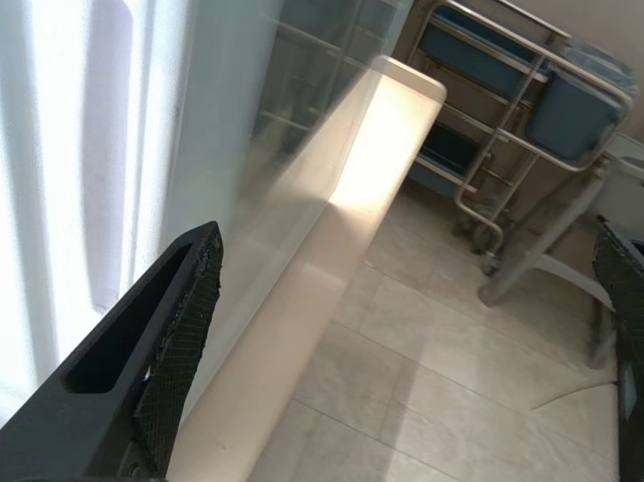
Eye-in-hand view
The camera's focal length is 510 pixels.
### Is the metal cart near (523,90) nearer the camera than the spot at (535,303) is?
yes

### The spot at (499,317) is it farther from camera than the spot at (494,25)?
yes

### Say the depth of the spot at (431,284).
Looks like 1.90m.

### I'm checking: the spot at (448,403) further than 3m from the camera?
no

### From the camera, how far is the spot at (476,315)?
The spot at (476,315) sits about 1.89m away.

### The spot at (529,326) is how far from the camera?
Roughly 1.96m from the viewpoint.

